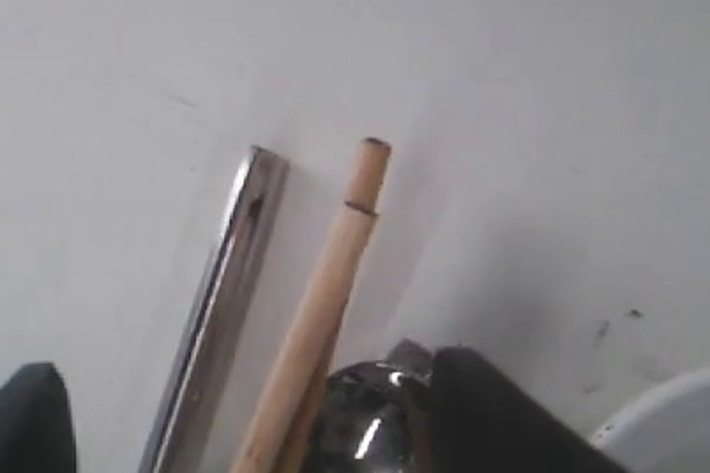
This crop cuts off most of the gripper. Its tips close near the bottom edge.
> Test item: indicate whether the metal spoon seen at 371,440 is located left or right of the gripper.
My answer: right.
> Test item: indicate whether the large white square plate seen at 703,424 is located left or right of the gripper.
My answer: right.
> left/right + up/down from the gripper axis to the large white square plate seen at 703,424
It's 4.0in right and 1.3in down.
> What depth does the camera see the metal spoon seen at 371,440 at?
I'd estimate 7.2in.
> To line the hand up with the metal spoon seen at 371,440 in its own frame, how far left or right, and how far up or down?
The gripper should go 1.2in right and 1.3in down.
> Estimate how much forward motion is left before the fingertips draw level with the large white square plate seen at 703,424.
Looks like 2.3in.
